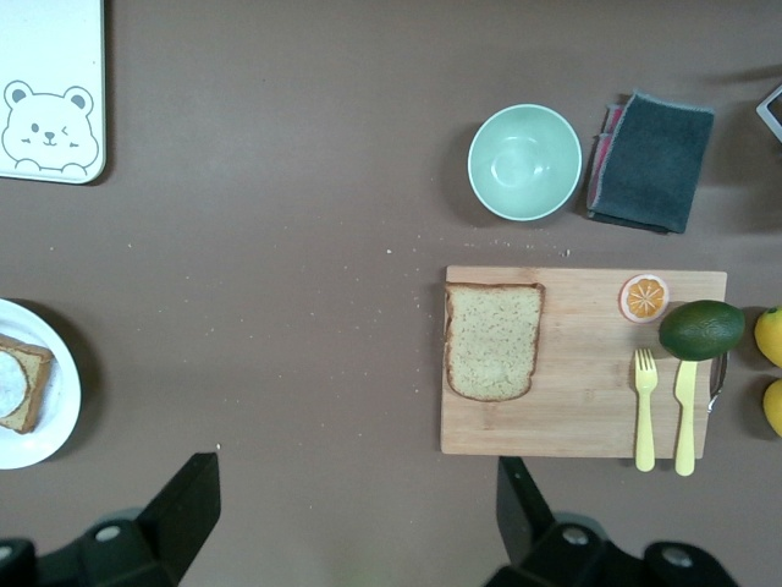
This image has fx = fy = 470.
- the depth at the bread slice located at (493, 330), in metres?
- 0.552 m
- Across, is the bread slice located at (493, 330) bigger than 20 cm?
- no
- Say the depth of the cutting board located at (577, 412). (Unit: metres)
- 0.584 m
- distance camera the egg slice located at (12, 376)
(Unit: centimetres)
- 57.3 cm
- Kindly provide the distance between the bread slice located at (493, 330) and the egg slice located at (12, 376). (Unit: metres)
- 0.585 m
